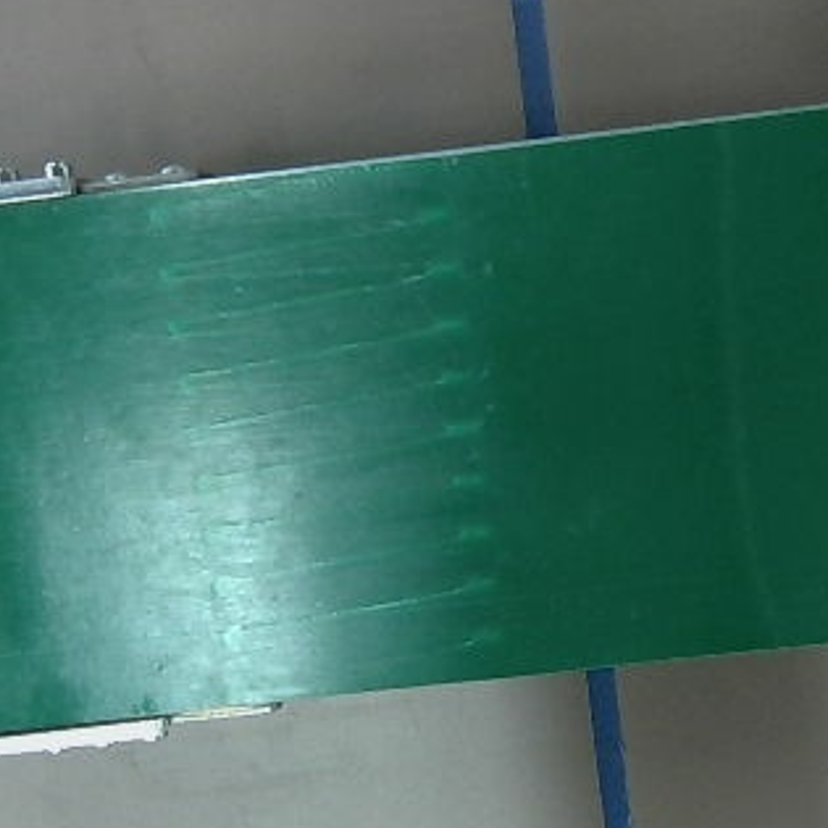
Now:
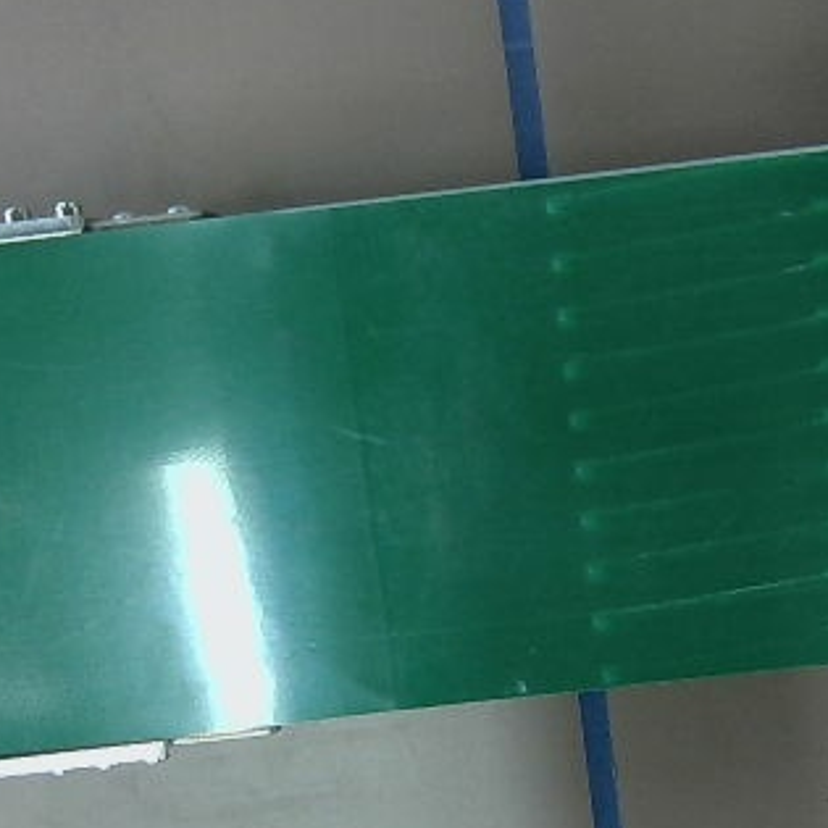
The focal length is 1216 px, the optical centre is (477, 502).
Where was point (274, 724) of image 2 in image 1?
[274, 701]
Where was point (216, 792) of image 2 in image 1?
[217, 768]
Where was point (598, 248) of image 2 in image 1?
[609, 210]
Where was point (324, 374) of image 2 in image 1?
[325, 341]
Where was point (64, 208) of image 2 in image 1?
[54, 169]
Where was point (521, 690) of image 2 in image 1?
[525, 668]
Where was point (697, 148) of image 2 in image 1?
[712, 105]
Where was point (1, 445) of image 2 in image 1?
out of view
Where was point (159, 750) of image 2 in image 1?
[156, 728]
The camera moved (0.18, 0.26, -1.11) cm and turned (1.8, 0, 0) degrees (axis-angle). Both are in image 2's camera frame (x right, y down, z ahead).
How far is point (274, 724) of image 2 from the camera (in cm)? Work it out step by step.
In image 1: (274, 701)
Lens distortion: small
With the camera's turn undone = (274, 701) rotated by (-1.8, 0, 0) degrees = (273, 740)
Shift in y = 740 - 724 = 16 px
Pixels from centre = 740 - 502 = 238 px
Depth = (focal length * move down - pixels from centre * move ahead) / shift = (1216 * 0.26 - 238 * (-1.11)) / 16 = (316.16 - (-264.18)) / 16 = 580.34 / 16 = 36.3 cm
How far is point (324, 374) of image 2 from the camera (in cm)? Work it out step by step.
In image 1: (325, 341)
Lens distortion: small
With the camera's turn undone = (325, 341) rotated by (-1.8, 0, 0) degrees = (326, 380)
Shift in y = 380 - 374 = 6 px, too small to triangulate
Estimated depth ~ 35.1 cm
